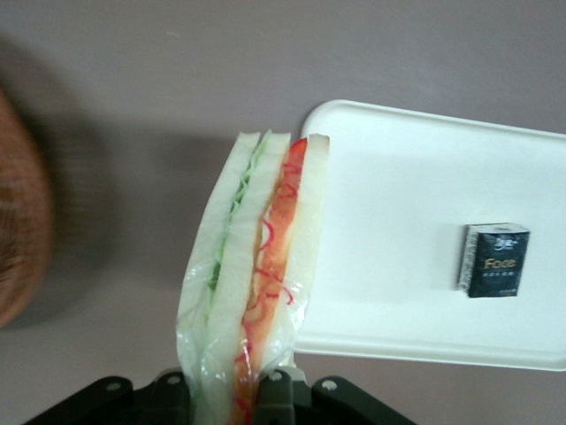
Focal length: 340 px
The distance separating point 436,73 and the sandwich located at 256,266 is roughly eleven inches.
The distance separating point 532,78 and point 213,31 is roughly twelve inches.
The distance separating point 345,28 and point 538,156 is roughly nine inches.
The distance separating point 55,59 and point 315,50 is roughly nine inches.
